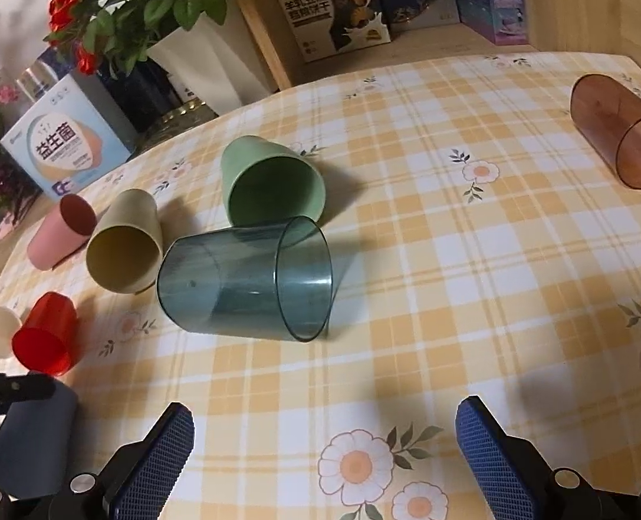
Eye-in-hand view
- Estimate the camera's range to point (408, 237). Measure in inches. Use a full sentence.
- The range from the camera to point (408, 237) is 9.7 in.
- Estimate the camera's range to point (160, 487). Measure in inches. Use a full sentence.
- The range from the camera to point (160, 487) is 3.0 in.
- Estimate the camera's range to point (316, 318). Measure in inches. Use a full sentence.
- The range from the camera to point (316, 318) is 8.6 in.
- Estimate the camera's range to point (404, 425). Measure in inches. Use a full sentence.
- The range from the camera to point (404, 425) is 6.5 in.
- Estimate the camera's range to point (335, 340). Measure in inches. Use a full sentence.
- The range from the camera to point (335, 340) is 8.3 in.
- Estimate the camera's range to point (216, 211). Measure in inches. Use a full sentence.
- The range from the camera to point (216, 211) is 13.6 in.
